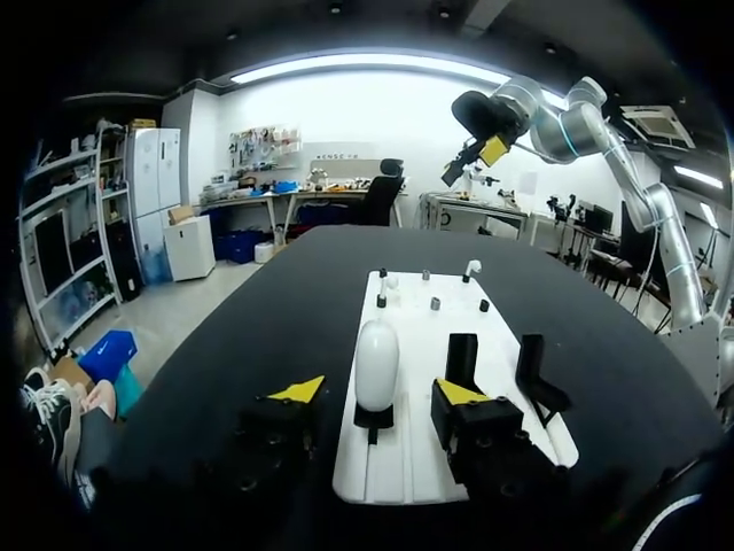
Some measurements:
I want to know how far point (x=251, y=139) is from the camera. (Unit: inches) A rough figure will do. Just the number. 99
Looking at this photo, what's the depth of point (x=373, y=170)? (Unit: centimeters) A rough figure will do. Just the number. 272
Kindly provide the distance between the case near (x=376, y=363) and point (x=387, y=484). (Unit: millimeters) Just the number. 70
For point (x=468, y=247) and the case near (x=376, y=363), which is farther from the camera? point (x=468, y=247)
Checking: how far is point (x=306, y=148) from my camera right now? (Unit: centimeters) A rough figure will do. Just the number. 263
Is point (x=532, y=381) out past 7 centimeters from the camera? Yes.
